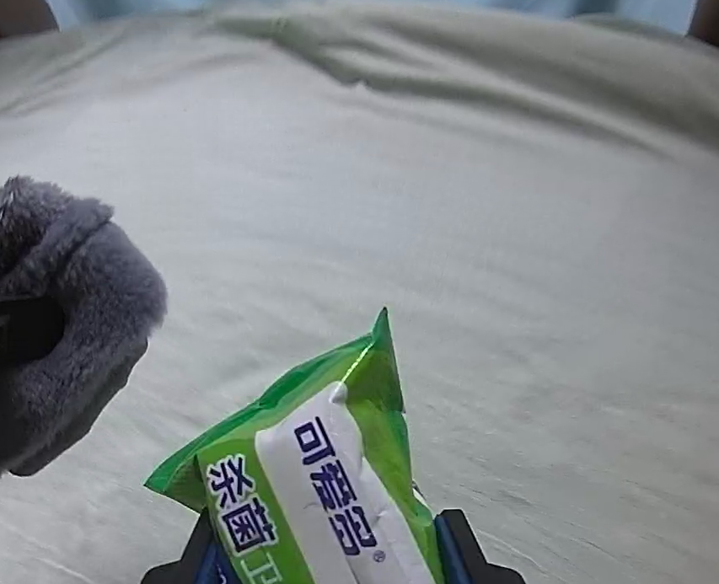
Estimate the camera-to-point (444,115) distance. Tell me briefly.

From the lens, point (444,115) is about 0.423 metres away.

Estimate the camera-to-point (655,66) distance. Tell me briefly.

From the lens, point (655,66) is about 0.409 metres away.

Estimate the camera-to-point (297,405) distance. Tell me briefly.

From the lens, point (297,405) is about 0.096 metres away.

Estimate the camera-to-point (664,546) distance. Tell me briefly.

From the lens, point (664,546) is about 0.220 metres away.

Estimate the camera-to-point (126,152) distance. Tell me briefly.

From the lens, point (126,152) is about 0.441 metres away.

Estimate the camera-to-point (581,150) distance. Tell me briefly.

From the lens, point (581,150) is about 0.390 metres away.

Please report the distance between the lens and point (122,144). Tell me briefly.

The camera is separated from point (122,144) by 0.450 metres.

